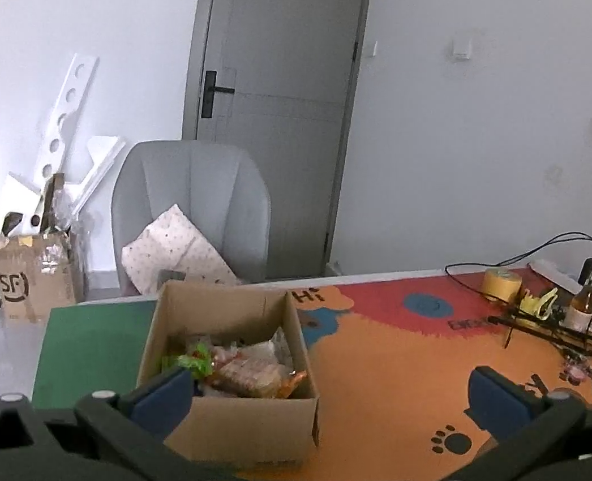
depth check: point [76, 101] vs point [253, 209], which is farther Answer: point [76, 101]
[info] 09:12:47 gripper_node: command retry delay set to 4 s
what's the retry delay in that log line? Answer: 4 s
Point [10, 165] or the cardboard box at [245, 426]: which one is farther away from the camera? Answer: point [10, 165]
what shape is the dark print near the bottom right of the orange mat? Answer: a paw print
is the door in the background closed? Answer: yes, the grey door is shut.
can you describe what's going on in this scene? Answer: an open cardboard box with packaged items inside sits on a table covered by a colorful mat, with gripper parts showing at the bottom. behind it there's a grey chair with a patterned cushion and a closed grey door. some cables and assorted items are on the right, and another cardboard box with white pieces sticking out is on the left.
